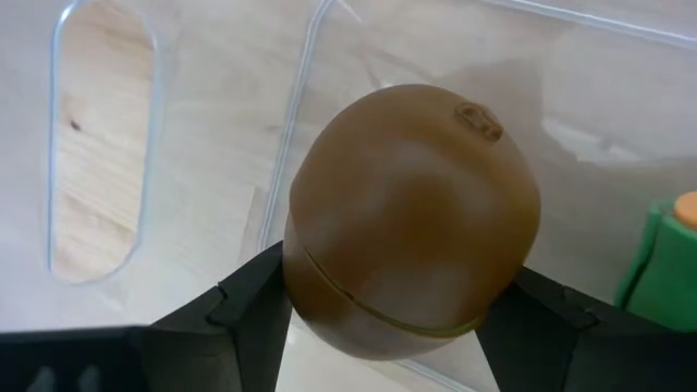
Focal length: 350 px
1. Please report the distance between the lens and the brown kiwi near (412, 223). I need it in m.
roughly 0.065 m
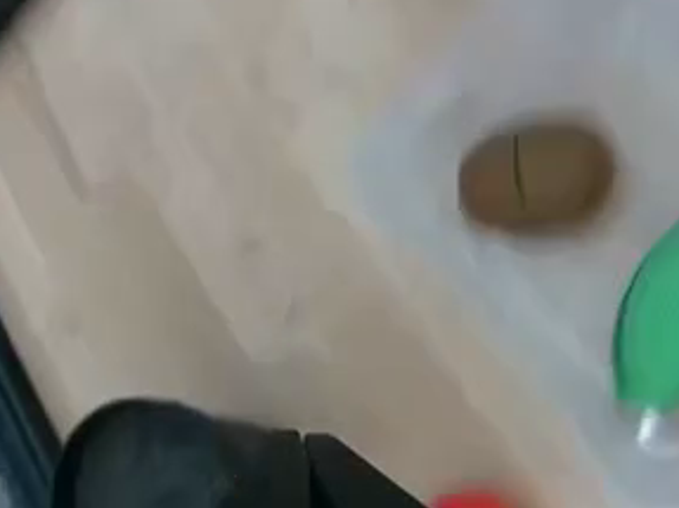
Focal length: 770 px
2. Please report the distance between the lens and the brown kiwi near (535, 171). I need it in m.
roughly 0.324 m
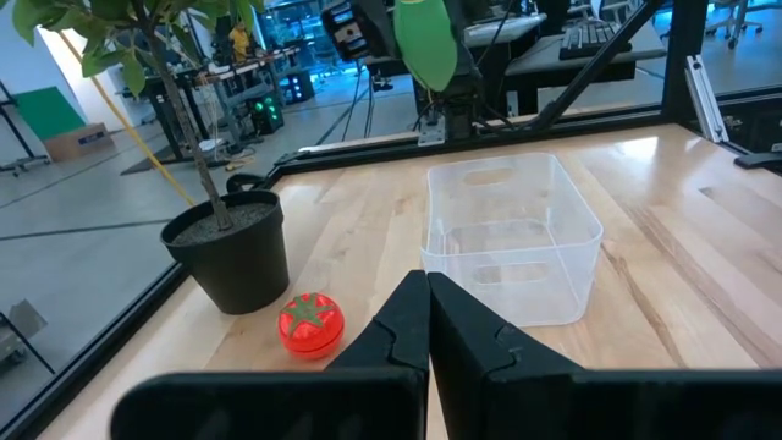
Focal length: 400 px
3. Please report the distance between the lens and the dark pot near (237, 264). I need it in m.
roughly 0.376 m
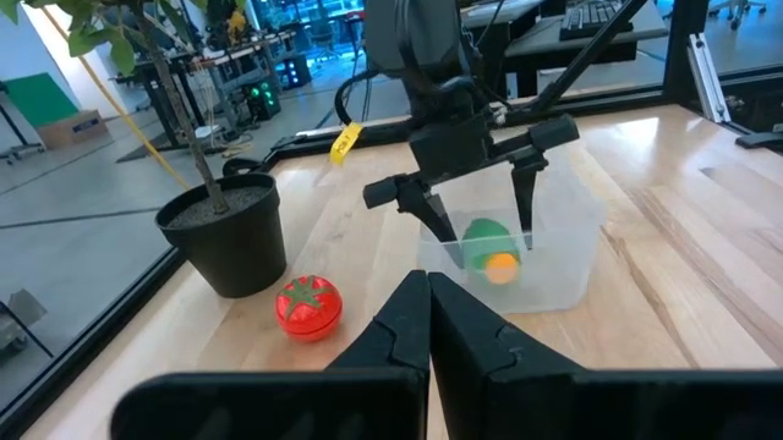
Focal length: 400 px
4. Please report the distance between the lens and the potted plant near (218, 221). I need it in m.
roughly 0.351 m
